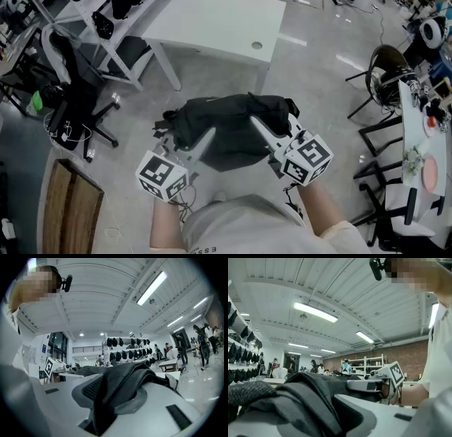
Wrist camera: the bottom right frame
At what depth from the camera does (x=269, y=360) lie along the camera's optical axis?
3471 mm

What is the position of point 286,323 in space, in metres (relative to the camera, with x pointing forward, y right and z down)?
(2.430, -2.166, -1.107)

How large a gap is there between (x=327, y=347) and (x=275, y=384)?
3997mm

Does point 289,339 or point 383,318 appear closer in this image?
point 383,318

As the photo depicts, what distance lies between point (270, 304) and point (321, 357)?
177.65 inches

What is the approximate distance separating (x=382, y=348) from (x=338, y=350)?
2839 mm

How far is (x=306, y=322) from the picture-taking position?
260.2 cm

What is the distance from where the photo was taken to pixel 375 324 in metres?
2.76

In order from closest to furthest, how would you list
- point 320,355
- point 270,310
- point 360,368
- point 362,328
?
1. point 270,310
2. point 362,328
3. point 360,368
4. point 320,355

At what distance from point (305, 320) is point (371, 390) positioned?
2.92 metres

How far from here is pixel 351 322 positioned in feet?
8.68

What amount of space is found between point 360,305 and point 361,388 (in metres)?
2.27

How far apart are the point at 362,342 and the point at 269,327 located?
505.5cm

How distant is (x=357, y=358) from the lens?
4744mm

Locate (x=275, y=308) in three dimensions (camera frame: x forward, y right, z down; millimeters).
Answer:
(1638, -1959, -1371)

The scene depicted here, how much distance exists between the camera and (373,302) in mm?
1821

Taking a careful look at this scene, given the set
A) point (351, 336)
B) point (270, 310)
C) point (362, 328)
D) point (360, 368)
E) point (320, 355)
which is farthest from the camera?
point (320, 355)

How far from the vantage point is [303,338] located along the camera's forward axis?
384.4 centimetres

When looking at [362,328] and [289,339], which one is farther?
[289,339]

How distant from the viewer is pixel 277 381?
1.40 metres

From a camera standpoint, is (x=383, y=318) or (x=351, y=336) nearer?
(x=383, y=318)

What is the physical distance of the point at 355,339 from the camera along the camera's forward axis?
4121 millimetres

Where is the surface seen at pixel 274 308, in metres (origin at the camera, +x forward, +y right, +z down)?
(1.621, -2.012, -1.382)
